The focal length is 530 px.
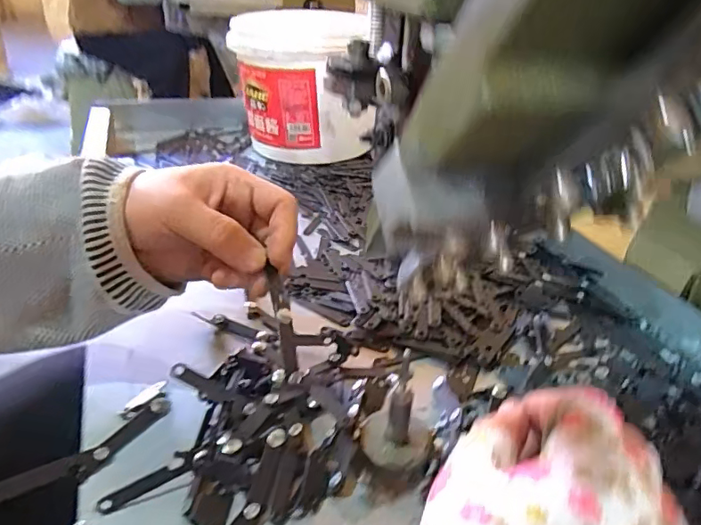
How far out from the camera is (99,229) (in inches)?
11.79

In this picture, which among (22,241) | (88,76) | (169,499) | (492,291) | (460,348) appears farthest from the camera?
(88,76)

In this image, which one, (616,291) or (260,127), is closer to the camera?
(616,291)

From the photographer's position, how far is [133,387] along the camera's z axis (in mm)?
344

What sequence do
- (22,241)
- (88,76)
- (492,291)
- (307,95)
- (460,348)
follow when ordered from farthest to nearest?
(88,76) > (307,95) > (492,291) > (460,348) > (22,241)

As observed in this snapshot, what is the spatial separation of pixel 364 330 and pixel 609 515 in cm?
24.2

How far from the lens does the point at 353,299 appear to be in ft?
1.362

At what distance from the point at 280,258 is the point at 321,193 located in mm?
290

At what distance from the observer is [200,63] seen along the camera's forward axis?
2.577 metres

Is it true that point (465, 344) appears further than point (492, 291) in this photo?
No

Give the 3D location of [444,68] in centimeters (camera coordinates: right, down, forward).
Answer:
(2.1, -4.3, 11.1)

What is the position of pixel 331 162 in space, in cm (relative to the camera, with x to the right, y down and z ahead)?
(-2.1, -12.5, 65.4)

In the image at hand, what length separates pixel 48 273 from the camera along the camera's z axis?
320 millimetres

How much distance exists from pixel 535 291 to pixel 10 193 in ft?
1.184

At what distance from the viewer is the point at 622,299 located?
0.424 metres

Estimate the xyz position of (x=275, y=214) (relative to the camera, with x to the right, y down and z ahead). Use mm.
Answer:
(-43, -29, 316)

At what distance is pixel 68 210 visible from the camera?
1.031 feet

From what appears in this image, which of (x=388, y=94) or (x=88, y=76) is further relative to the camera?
(x=88, y=76)

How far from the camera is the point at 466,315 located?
0.391 m

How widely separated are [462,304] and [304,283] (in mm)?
128

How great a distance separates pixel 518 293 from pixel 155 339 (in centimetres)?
27.3

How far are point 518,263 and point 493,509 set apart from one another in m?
0.326

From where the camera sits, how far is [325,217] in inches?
21.18
